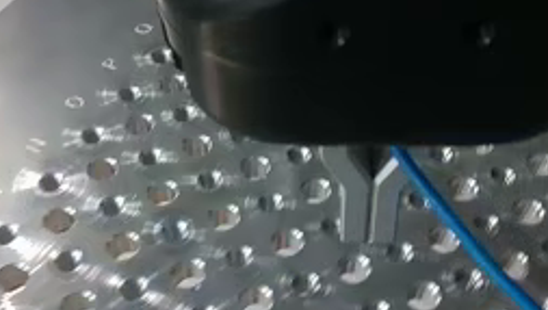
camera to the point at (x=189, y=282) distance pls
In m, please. 0.175 m
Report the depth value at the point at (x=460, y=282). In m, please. 0.175 m
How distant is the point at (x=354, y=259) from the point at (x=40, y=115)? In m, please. 0.109 m
